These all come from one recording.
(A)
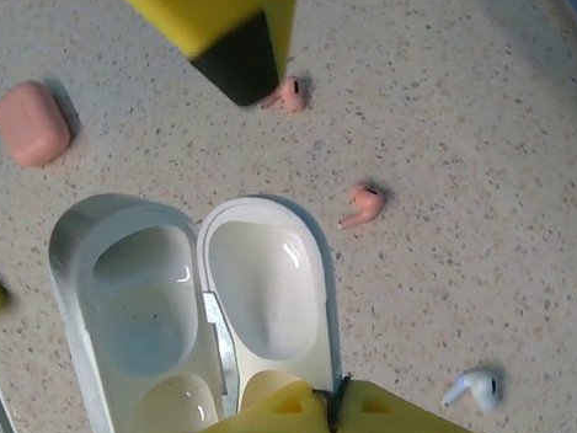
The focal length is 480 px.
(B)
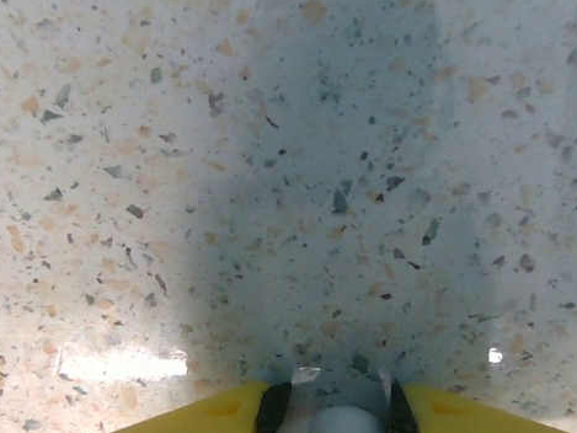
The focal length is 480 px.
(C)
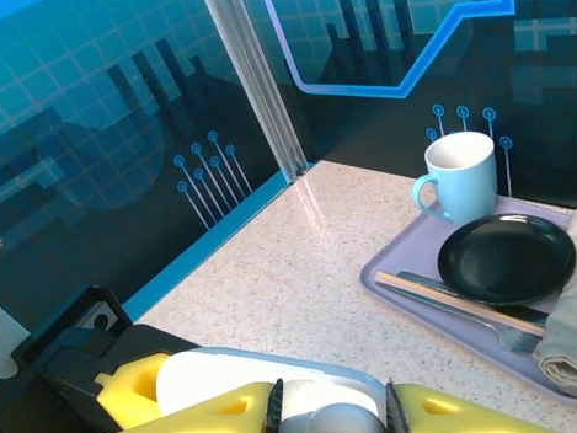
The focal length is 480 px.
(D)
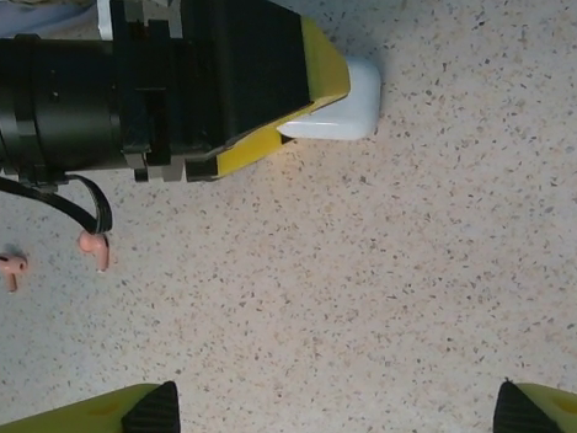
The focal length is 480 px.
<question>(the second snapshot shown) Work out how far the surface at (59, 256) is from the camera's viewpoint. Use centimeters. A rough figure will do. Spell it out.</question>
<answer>nine centimetres</answer>
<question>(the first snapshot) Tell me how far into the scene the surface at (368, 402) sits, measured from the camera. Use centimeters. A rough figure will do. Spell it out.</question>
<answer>eight centimetres</answer>
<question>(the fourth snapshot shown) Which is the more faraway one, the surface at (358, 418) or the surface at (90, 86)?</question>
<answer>the surface at (358, 418)</answer>
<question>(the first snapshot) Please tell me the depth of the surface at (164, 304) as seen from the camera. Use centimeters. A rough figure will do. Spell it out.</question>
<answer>eight centimetres</answer>
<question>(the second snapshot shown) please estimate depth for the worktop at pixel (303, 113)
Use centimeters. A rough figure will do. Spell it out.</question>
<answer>eight centimetres</answer>
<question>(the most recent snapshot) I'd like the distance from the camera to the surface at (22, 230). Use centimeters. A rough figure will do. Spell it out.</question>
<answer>thirty-nine centimetres</answer>
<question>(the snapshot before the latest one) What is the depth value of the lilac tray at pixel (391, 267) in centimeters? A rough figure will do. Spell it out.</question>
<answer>sixty-one centimetres</answer>
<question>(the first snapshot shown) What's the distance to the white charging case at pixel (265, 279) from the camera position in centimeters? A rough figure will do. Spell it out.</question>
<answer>eight centimetres</answer>
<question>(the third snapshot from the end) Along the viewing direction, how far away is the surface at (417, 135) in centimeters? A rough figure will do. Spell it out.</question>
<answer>eight centimetres</answer>
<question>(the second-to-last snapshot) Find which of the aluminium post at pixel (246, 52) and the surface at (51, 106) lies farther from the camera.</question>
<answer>the aluminium post at pixel (246, 52)</answer>
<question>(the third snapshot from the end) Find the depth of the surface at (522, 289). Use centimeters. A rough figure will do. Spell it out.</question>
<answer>eight centimetres</answer>
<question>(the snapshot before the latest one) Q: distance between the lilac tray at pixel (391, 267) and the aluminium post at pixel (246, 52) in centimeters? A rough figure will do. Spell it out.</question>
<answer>forty-five centimetres</answer>
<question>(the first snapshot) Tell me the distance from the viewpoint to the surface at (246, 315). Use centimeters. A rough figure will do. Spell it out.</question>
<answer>eight centimetres</answer>
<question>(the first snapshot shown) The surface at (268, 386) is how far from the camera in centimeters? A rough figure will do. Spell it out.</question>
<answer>eight centimetres</answer>
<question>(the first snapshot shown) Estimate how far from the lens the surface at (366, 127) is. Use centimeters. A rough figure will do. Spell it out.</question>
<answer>thirty centimetres</answer>
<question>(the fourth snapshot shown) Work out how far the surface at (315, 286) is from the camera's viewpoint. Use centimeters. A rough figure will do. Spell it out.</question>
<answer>twenty-nine centimetres</answer>
